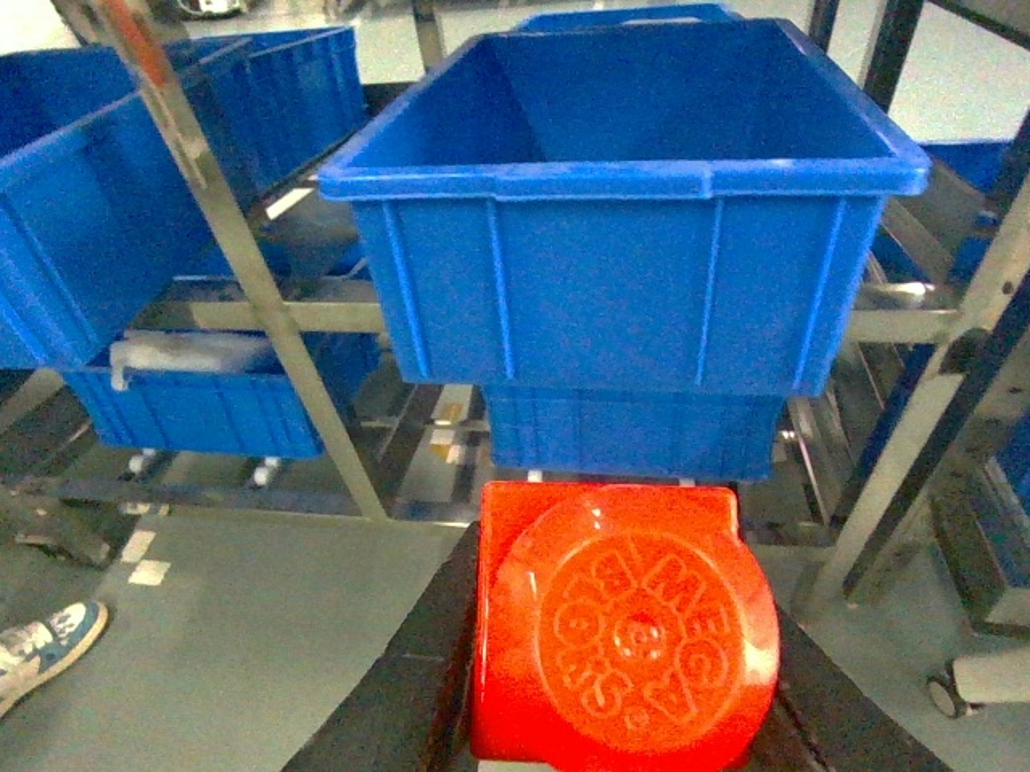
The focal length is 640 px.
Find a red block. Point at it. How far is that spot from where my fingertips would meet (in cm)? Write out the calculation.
Where the fingertips would meet: pixel (583, 542), depth ≈ 10.1 cm
Red block: pixel (620, 620), depth ≈ 6.6 cm
Forward = object depth − fingertip depth = 6.6 − 10.1 = -3.5 cm
Right of the fingertips ≈ 0.1 cm
Down from the fingertips ≈ 0.0 cm
Straight-line distance = √(forward² + right² + down²) = √((-3.5)² + 0.1² + 0.0²) = 3.5 cm
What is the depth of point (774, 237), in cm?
37.3
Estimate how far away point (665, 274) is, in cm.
40.0
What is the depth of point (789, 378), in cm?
44.0
